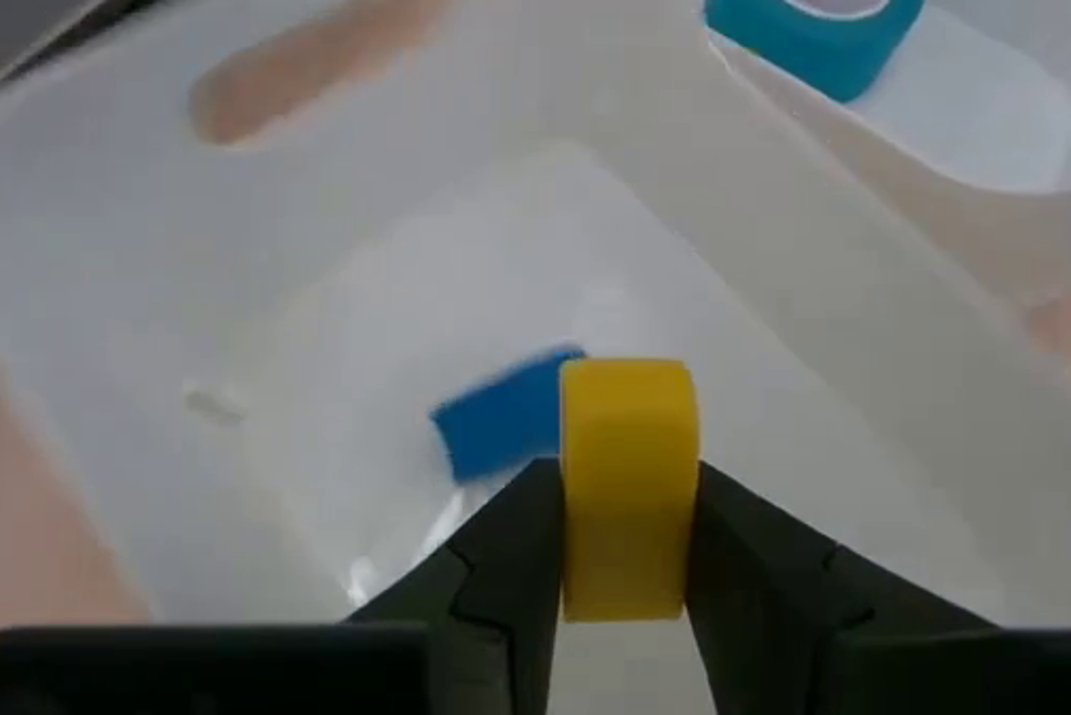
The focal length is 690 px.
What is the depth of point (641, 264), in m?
0.190
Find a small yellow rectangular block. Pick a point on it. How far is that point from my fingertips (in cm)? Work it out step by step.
Where the fingertips would meet: pixel (624, 488), depth ~ 11.0 cm
Small yellow rectangular block: pixel (628, 399), depth ~ 9.1 cm
Ahead = object depth - fingertip depth = 9.1 - 11.0 = -1.9 cm
Right of the fingertips ~ -0.1 cm
Down from the fingertips ~ -1.5 cm
Distance = sqrt(ahead**2 + right**2 + down**2) = sqrt((-1.9)**2 + (-0.1)**2 + (-1.5)**2) = 2.4 cm
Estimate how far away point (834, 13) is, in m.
0.198
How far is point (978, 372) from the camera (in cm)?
19.3
